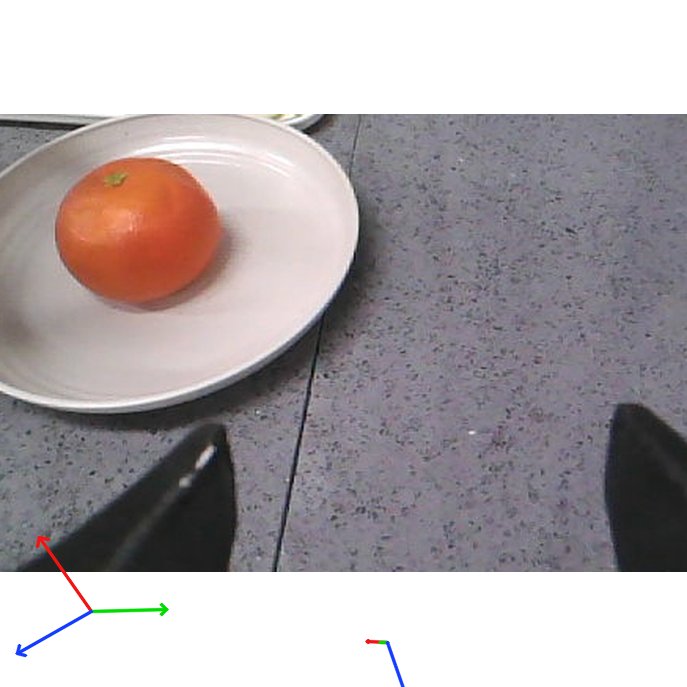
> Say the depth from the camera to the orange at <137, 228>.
It's roughly 35.1 cm from the lens.
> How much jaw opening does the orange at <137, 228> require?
roughly 7.2 cm
